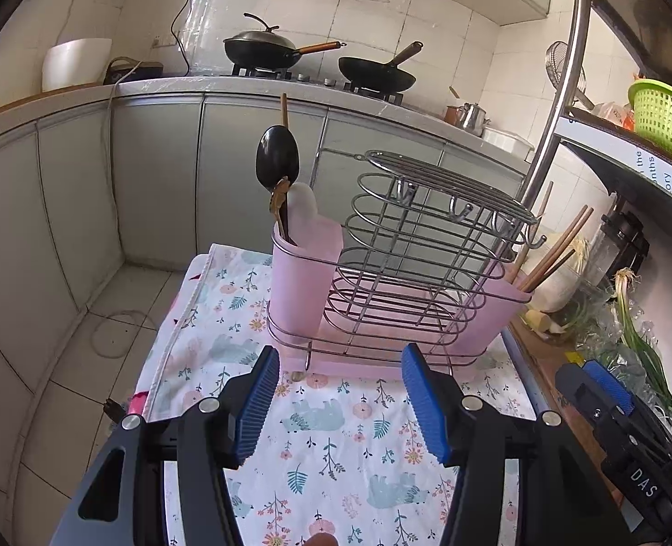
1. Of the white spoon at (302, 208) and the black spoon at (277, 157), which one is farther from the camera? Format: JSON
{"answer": "white spoon"}
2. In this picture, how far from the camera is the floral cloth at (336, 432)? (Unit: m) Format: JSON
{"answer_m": 0.256}
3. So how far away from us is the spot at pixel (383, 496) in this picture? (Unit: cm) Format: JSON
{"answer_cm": 20.5}
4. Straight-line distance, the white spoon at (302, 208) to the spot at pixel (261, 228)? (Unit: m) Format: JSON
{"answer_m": 0.777}
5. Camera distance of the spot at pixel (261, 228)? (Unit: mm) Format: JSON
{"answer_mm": 964}
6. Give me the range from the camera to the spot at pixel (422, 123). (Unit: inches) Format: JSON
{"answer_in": 30.0}
